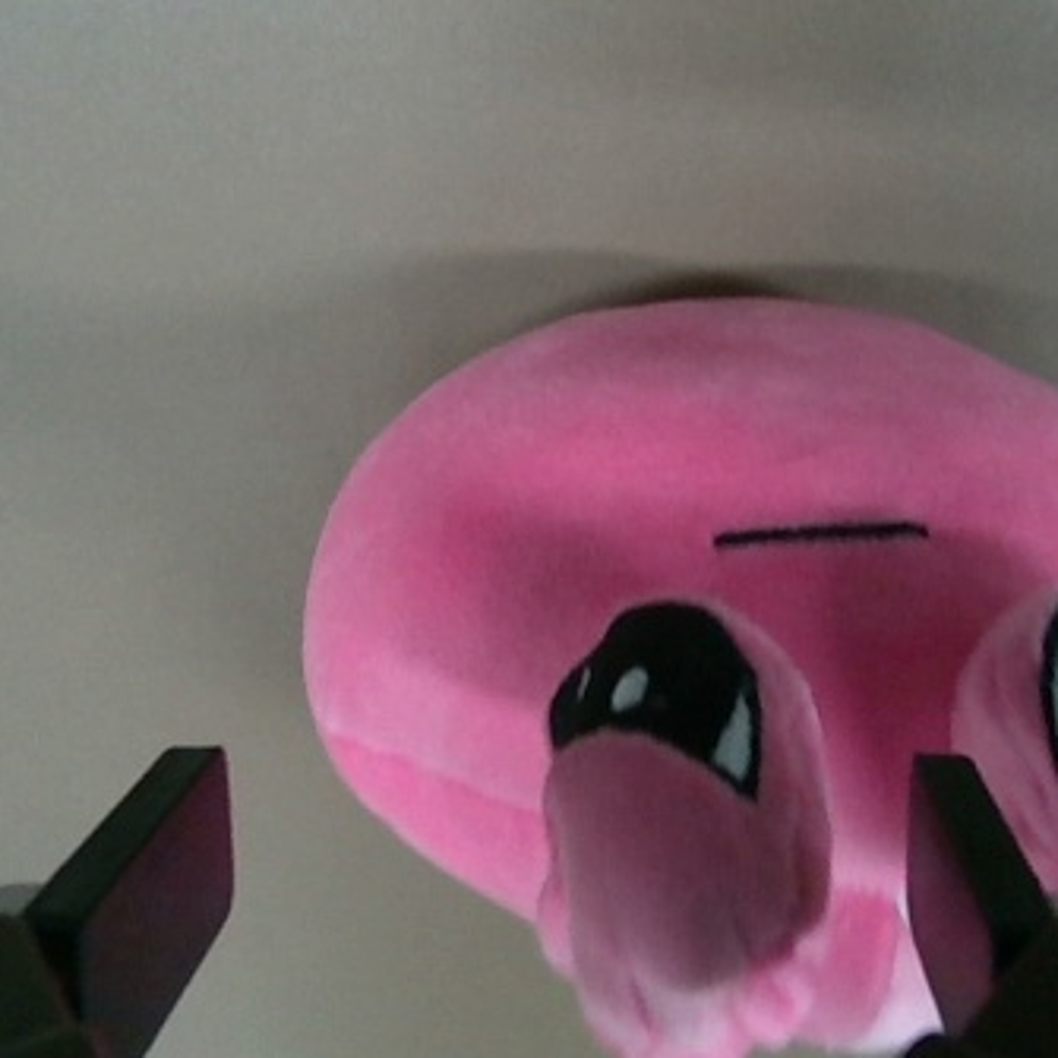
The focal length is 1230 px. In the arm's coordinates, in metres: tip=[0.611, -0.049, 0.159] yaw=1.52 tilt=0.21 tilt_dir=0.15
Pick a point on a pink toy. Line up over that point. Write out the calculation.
Pink toy: at (680, 566)
Where the gripper would land: (567, 830)
Error right in the picture ≈ 0.019 m
Error up in the picture ≈ 0.017 m
Picture right, in the arm's axes = (cos(yaw), sin(yaw)) = (cos(1.52), sin(1.52)) = (0.051, 0.999)
Picture up, in the arm's axes = (-sin(yaw), cos(yaw)) = (-0.999, 0.051)
Move = error right · picture right + error up · picture up = 0.019 · (0.051, 0.999) + 0.017 · (-0.999, 0.051) = (-0.016, 0.020) m
Goal = tip + move = (0.611, -0.049) + (-0.016, 0.020) = (0.595, -0.029) m
Distance to move = √((-0.016)² + 0.020²) = 0.026 m
Lined up before the move (within 0.02 m)? 0.026 ≥ 0.02, so no
